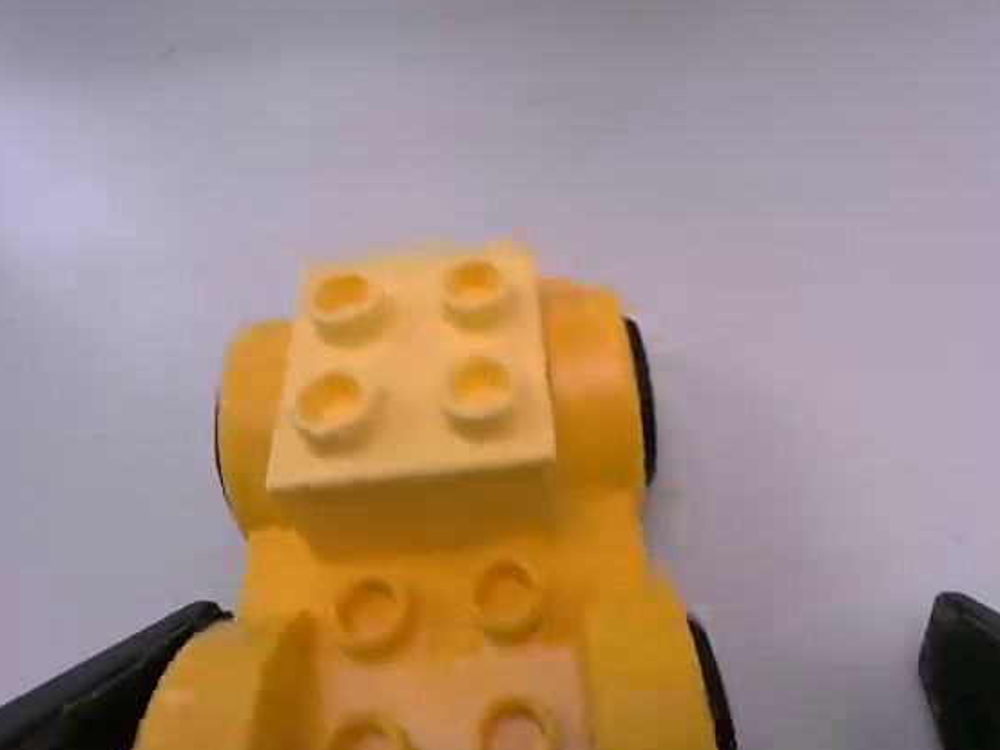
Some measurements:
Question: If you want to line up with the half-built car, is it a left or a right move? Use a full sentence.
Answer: In this image, the half-built car sits on the gripper's left.

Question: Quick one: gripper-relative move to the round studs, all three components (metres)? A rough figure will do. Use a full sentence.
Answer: In the end effector's own frame, reaching the round studs takes a move of 0.01 m left, 0.01 m up and 0.00 m back.

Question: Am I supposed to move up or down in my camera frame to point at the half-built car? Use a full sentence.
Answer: For the jaws to point directly at the half-built car, the camera frame direction is up.

